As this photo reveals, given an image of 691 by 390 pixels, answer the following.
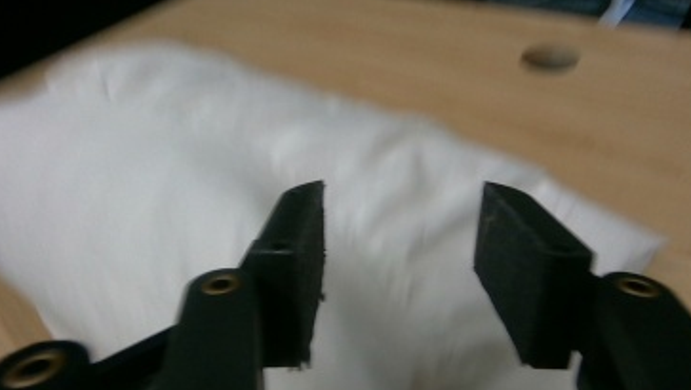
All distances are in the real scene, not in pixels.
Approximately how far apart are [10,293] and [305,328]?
0.977 ft

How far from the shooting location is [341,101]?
369 millimetres

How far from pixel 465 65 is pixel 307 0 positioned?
0.914 feet

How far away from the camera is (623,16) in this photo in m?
1.577

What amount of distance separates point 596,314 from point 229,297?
0.059 m

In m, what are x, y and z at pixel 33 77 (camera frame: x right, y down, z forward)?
(-0.371, -0.141, 0.505)

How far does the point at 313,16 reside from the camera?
0.515 meters

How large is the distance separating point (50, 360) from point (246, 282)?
0.029 m

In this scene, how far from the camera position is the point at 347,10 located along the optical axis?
512 millimetres

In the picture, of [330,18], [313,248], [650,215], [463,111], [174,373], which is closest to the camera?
[174,373]

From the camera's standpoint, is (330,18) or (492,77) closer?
(492,77)

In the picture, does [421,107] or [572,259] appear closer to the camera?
[572,259]

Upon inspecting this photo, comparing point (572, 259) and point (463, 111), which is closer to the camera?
point (572, 259)

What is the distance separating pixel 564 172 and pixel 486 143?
5.8 centimetres

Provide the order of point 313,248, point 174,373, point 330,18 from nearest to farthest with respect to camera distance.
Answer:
point 174,373 → point 313,248 → point 330,18

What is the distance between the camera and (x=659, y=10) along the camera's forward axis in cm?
156.9

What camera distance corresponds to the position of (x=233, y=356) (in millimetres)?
57

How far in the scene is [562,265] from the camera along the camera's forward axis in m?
0.067

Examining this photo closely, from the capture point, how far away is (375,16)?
0.487 m

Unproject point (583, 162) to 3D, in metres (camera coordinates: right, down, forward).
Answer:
(0.161, -0.022, 0.273)

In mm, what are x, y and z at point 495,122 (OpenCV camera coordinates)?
(117, -56, 316)

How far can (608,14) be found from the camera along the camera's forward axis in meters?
1.579
